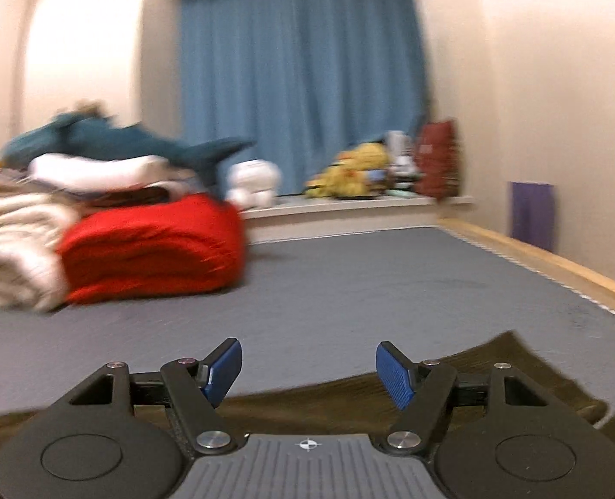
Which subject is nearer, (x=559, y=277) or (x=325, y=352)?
(x=325, y=352)

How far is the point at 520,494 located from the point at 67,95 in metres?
1.89

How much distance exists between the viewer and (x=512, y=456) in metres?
0.04

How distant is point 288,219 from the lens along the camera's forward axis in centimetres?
143.9

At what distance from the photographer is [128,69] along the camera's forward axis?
3.894 feet

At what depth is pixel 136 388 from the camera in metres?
0.08

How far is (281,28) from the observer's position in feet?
6.03

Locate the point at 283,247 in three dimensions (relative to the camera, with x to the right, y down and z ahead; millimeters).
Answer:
(-101, -10, 1330)

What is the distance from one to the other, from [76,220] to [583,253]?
184.7 cm

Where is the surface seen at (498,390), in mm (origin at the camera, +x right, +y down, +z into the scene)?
(51, 37, 68)

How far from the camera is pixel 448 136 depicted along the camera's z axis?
4.291 feet

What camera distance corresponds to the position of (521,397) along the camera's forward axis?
68mm

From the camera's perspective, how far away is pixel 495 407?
0.06 metres

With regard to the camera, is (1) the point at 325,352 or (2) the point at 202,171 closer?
(1) the point at 325,352

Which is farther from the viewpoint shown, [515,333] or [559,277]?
[559,277]

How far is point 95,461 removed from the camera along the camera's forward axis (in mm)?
40

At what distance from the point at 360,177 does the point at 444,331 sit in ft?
3.76

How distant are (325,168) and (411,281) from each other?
134.6 cm

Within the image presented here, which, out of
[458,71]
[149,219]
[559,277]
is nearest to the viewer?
[559,277]

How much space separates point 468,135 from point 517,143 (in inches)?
9.85

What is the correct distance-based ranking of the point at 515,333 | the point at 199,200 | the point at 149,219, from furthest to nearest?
1. the point at 199,200
2. the point at 149,219
3. the point at 515,333

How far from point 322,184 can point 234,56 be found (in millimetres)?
1144

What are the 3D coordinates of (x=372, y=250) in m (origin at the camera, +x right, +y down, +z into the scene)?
(0.236, 0.001, 1.156)
